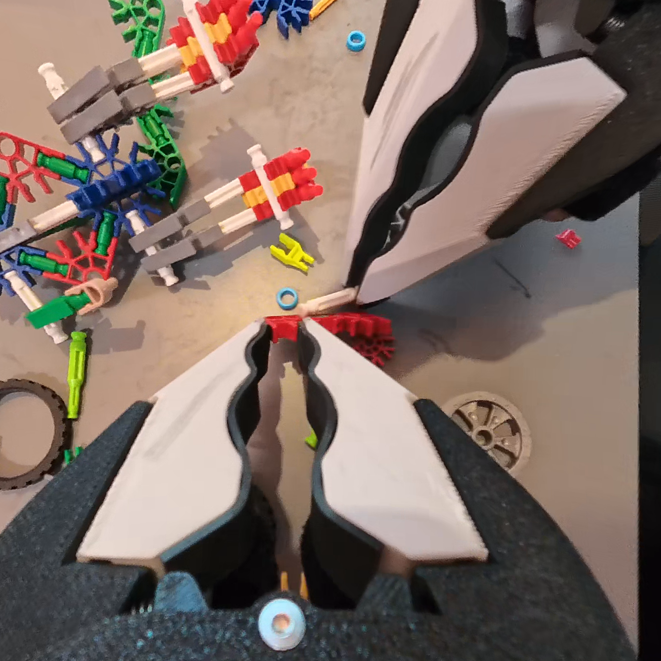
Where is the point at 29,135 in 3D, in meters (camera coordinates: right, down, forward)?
(-0.149, -0.095, 0.194)

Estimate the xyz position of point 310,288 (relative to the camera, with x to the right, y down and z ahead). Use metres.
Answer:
(-0.010, -0.018, 0.186)

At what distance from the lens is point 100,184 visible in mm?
142

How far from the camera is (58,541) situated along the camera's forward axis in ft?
0.190

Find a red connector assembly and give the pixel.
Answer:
(355, 330)

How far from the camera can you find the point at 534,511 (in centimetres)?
7.1

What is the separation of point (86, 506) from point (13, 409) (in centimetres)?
13.3

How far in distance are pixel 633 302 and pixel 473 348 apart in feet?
0.250

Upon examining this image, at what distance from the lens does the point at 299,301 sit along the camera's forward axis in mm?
184

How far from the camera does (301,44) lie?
0.222 m

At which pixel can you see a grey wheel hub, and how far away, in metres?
(487, 432), 0.170 metres

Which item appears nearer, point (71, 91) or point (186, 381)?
point (186, 381)

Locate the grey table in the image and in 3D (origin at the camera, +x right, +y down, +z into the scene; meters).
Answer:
(511, 343), at (0.078, 0.008, 0.188)

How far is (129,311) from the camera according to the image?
17.5cm

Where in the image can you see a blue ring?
(286, 298)

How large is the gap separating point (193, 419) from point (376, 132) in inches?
4.50

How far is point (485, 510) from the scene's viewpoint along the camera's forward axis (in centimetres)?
7.1

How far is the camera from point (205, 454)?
76 mm

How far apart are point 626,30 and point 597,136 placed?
0.020 m

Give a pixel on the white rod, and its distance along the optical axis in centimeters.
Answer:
[329,300], 17.8 centimeters
